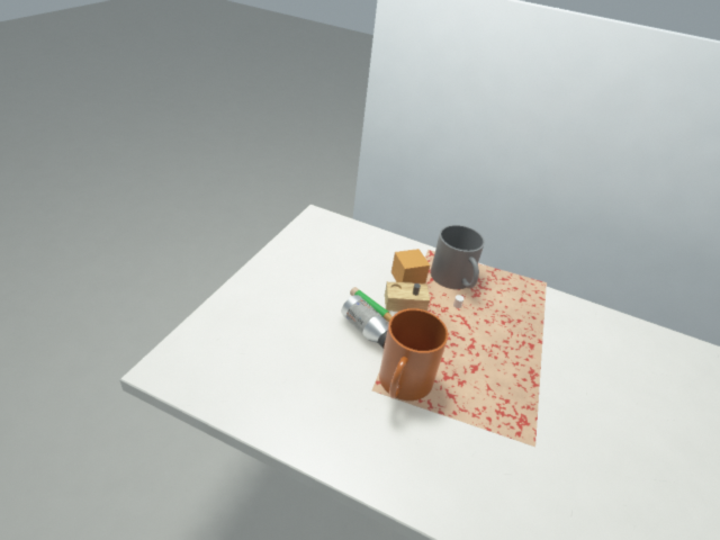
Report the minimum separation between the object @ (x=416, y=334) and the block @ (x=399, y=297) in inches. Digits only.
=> 4.3
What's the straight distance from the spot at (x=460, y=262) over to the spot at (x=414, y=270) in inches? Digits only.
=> 3.5
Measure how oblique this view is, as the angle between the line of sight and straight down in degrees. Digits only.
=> 51
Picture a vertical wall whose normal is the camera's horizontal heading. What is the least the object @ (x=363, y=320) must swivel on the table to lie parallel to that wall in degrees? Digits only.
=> 51
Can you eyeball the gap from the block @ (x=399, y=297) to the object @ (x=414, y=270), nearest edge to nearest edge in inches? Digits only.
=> 0.7
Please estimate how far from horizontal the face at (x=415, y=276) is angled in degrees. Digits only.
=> 90
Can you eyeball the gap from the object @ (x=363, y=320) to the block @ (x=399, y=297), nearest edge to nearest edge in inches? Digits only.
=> 1.5
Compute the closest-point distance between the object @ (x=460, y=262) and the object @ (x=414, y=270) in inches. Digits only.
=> 1.0
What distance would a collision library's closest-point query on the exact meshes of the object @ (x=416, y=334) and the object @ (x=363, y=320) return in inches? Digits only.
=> 0.6
